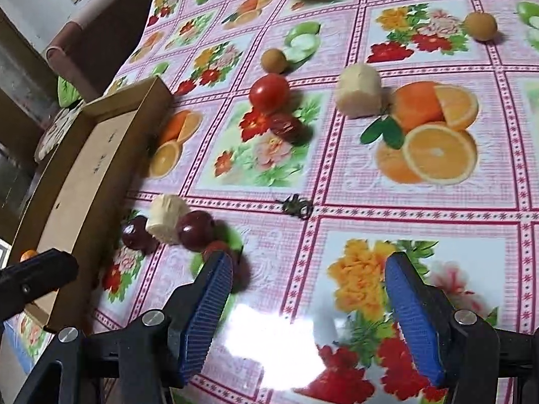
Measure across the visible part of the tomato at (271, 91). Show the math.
Real size ~ 3.4 cm
Edge pixels: (251, 103), (288, 83)
Size in the image = sqrt((288 - 251)**2 + (103 - 83)**2) = 42 px
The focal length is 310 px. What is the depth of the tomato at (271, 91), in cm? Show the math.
Depth = focal length * real size / size in the image = 310 * 3.4 / 42 = 25.1 cm
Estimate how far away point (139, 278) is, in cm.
21.4
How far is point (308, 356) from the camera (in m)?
0.140
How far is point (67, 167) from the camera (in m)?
0.373
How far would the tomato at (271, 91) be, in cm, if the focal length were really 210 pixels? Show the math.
Depth = focal length * real size / size in the image = 210 * 3.4 / 42 = 17.0 cm
